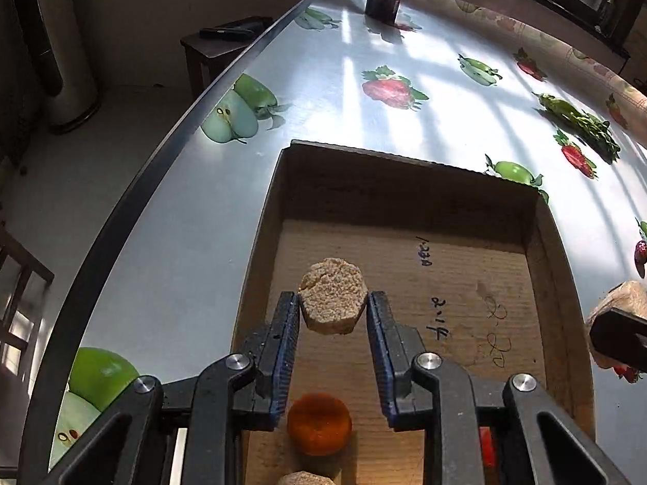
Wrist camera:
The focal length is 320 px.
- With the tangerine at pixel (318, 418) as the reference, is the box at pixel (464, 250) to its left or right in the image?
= right
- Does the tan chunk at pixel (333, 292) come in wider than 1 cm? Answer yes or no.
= Yes
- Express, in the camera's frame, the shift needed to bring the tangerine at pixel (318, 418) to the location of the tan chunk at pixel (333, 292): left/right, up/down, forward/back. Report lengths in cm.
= 0.6 to the right, 6.5 up and 2.2 back
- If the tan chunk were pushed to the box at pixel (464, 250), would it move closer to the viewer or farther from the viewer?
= farther
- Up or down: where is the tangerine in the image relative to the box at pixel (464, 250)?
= down
